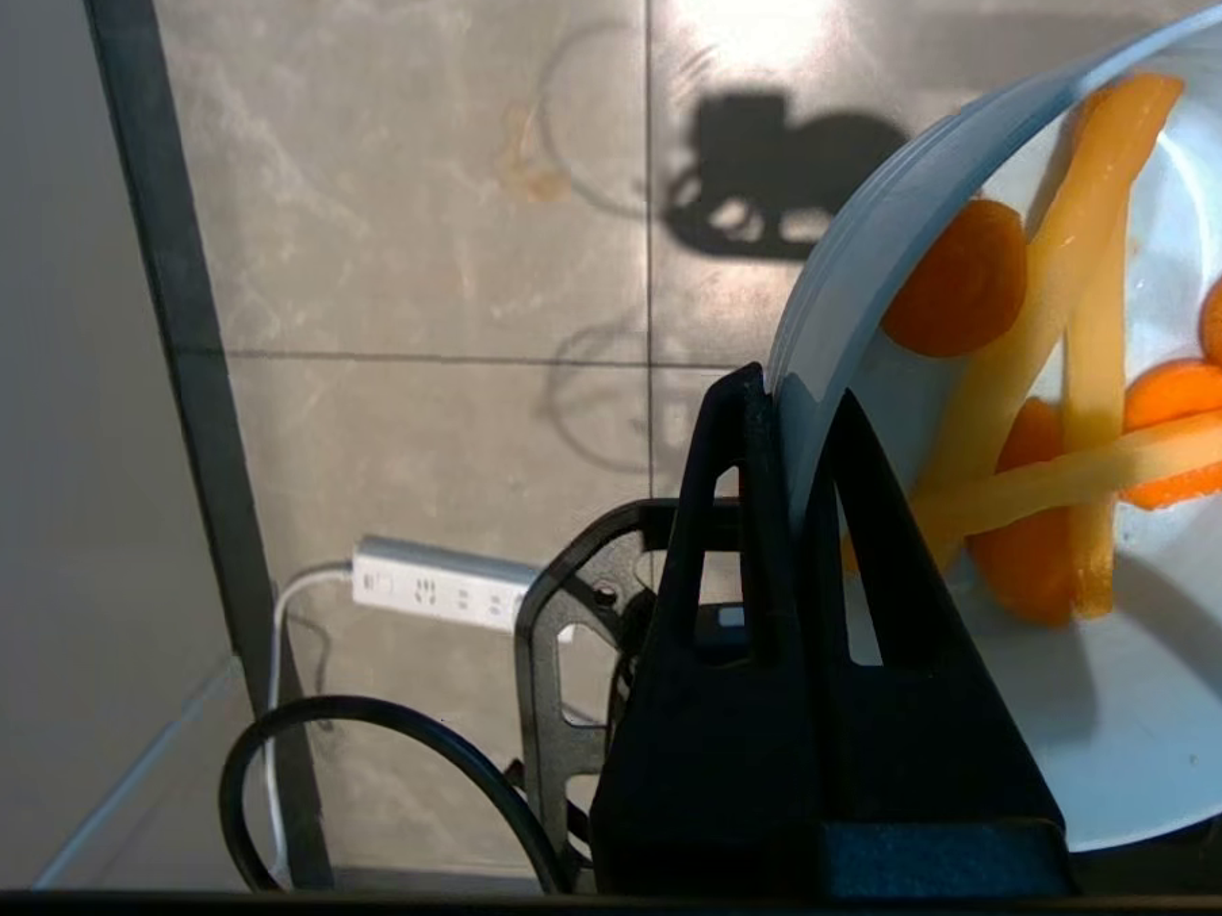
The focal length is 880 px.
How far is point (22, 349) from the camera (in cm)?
51.9
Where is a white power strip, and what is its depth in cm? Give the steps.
Position in the image: (445, 583)
Opposite edges: (435, 618), (449, 549)
Span in pixels = √((449 − 435)² + (618 − 549)²) = 70 px
True span ≈ 6.5 cm
Distance from the camera = focal length × true span ÷ span in pixels = 880 × 6.5 ÷ 70 = 81.7 cm
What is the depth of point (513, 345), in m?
0.746
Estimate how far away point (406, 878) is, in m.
1.007
